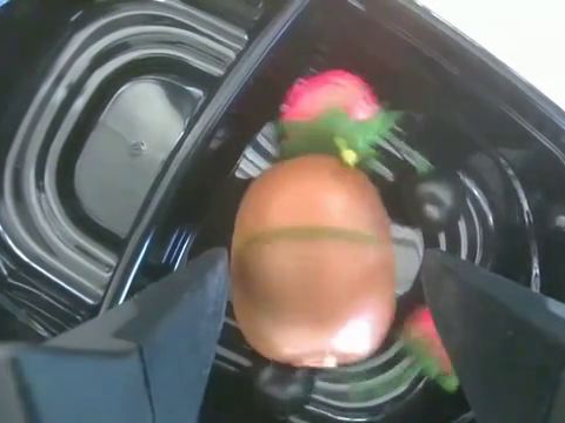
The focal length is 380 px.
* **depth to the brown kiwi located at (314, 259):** 0.111 meters
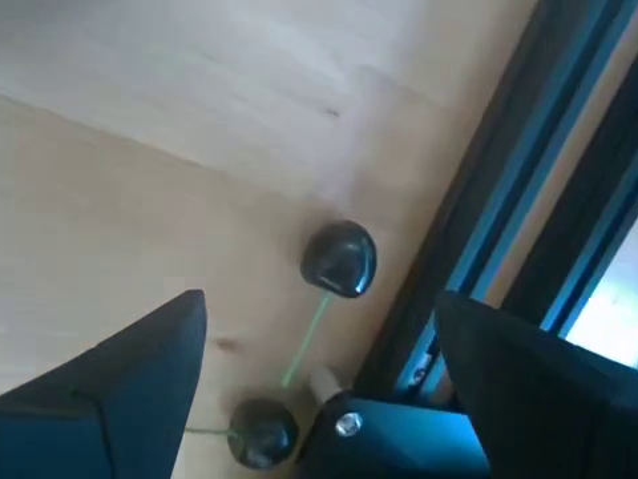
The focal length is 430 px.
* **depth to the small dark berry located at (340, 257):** 0.137 meters
